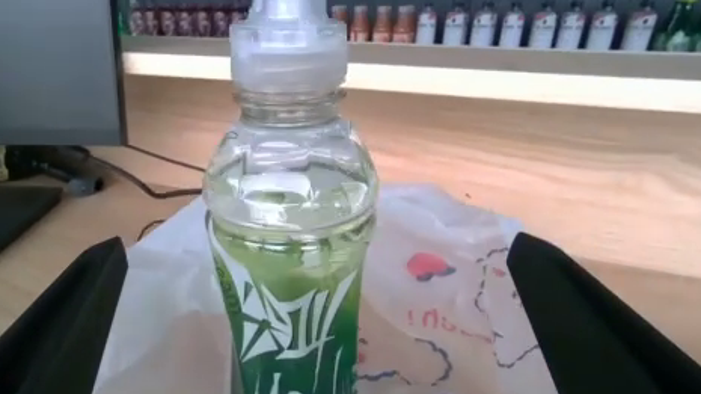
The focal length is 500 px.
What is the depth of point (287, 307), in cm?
20.3
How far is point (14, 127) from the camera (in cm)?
51.6
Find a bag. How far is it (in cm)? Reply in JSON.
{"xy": [453, 378], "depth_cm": 34.0}
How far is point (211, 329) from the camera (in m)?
0.265
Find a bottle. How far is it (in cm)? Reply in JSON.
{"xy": [290, 264], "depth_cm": 19.2}
